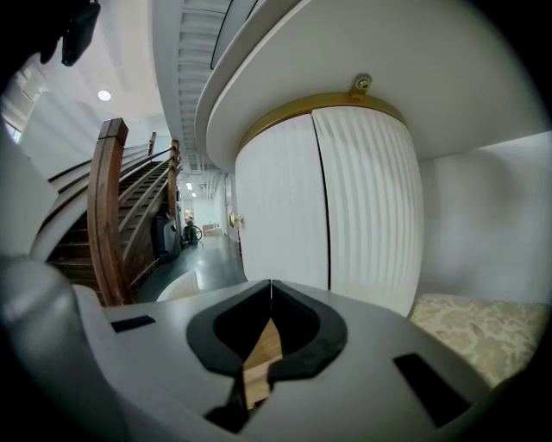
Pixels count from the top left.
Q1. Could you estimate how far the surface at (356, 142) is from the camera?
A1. About 11.0 centimetres from the camera.

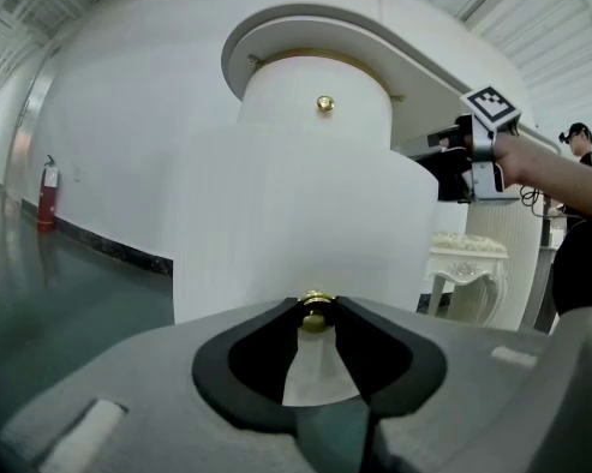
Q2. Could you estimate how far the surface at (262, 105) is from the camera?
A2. About 26.2 centimetres from the camera.

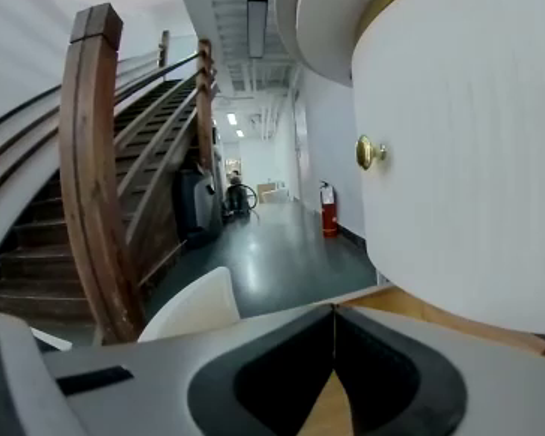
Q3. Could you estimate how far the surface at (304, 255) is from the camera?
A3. About 161.4 centimetres from the camera.

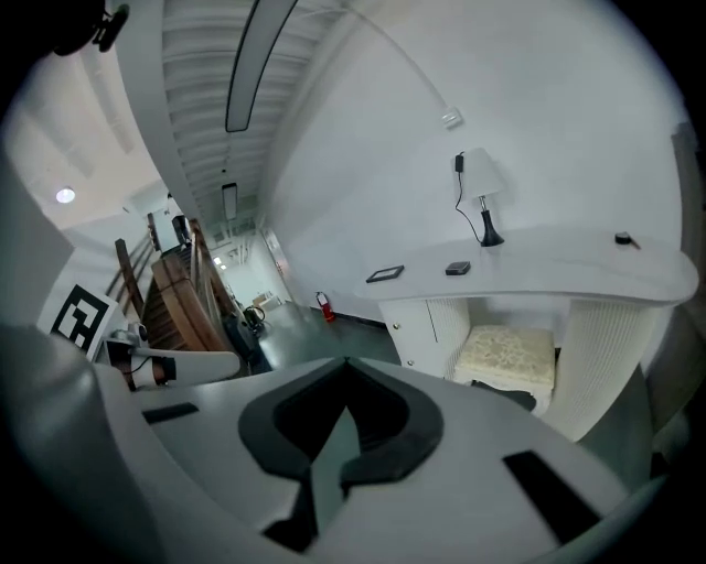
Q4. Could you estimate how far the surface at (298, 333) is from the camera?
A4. About 240.8 centimetres from the camera.

